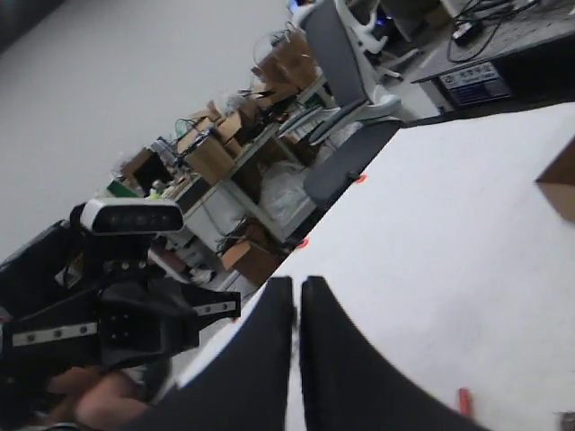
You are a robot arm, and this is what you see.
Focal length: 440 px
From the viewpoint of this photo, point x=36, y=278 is 0.26m away.
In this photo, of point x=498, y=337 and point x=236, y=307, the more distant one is point x=498, y=337.
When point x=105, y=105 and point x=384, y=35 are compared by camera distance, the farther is point x=384, y=35.
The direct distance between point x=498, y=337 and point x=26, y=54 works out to 3.28m.
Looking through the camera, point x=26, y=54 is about 2.86m away.
